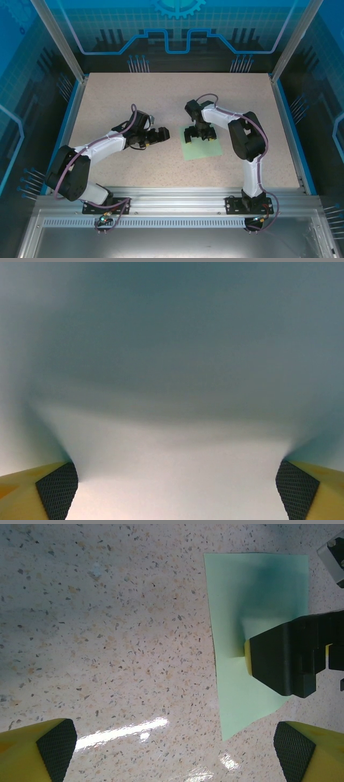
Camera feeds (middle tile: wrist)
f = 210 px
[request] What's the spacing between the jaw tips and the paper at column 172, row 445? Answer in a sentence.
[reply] The paper at column 172, row 445 lies roughly 0.6 inches from the fingertips.
